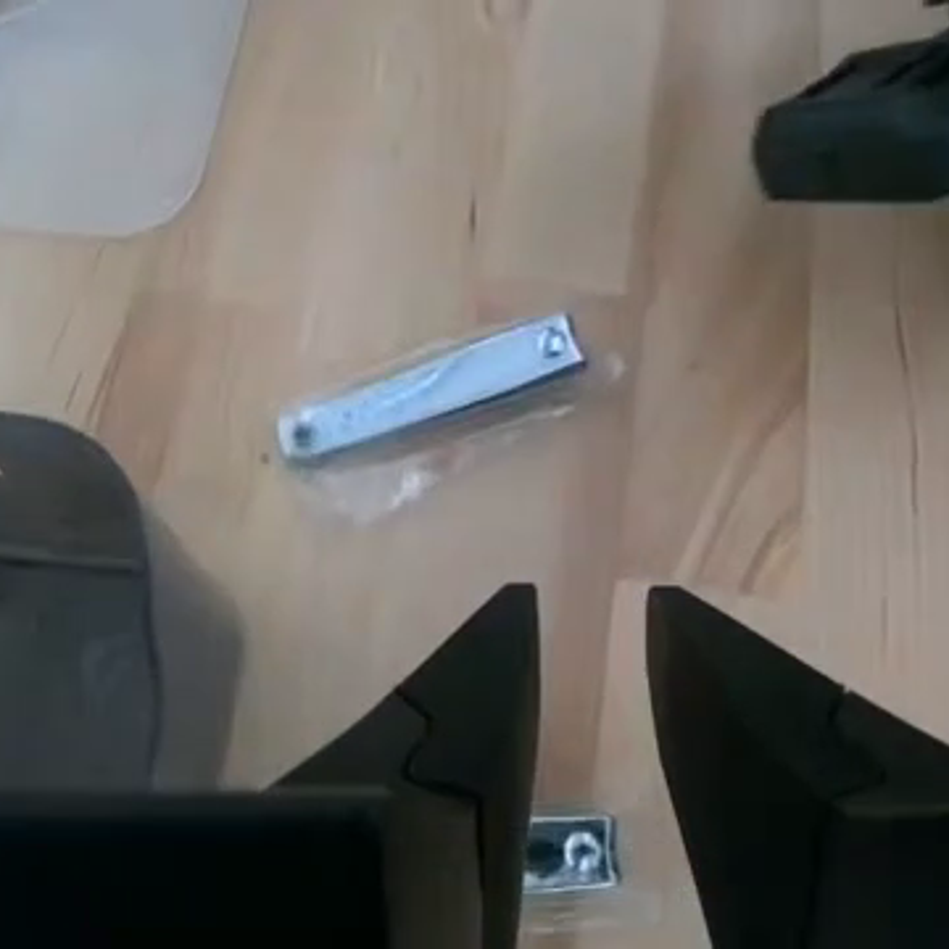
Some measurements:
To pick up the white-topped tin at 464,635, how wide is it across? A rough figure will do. This image doesn't seem to have a white-topped tin in it.
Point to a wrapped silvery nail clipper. 433,391
